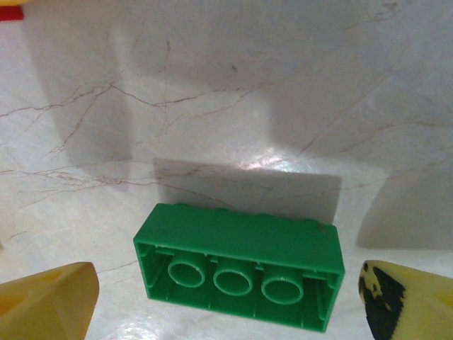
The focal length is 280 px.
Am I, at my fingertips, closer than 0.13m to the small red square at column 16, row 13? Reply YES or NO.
YES
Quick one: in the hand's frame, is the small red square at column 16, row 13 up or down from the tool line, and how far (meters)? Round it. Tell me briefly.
It's 0.08m up.
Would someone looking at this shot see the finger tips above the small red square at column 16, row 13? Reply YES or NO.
NO.
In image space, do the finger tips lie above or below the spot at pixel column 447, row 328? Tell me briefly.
The finger tips appear above the spot at pixel column 447, row 328 in the picture.
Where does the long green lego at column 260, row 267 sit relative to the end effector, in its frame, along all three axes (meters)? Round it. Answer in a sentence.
Seen from the gripper's frame, the fingertips reach the long green lego at column 260, row 267 by moving 0.01m to the right, 0.01m up and 0.00m back.
